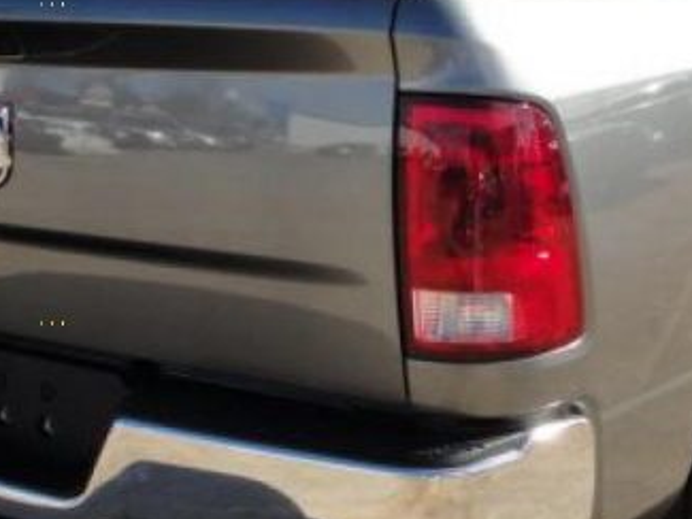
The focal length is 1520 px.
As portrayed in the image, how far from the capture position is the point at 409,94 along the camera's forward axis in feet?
7.55

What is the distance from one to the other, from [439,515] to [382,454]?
13 cm

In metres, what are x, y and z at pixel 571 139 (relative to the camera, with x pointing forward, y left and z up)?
(2.34, -0.35, 0.19)

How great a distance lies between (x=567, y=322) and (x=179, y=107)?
728mm

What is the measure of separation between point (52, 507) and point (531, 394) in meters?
0.90

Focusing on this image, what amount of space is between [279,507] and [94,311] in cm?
56

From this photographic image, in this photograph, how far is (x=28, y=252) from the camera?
9.26 ft

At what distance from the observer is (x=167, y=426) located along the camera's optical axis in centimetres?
253

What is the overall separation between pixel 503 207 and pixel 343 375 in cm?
39

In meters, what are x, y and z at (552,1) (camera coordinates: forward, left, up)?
(2.41, -0.33, 0.41)

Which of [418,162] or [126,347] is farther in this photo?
[126,347]

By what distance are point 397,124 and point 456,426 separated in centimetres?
49

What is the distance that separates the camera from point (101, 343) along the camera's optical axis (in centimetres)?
278

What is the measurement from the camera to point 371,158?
2.33 metres

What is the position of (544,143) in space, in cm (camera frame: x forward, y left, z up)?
(231, -30, 18)

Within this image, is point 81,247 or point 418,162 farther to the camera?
point 81,247

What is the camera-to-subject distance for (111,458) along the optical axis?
2.61 m

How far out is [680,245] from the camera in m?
2.61

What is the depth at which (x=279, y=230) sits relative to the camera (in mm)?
2453

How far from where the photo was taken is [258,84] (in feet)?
7.99
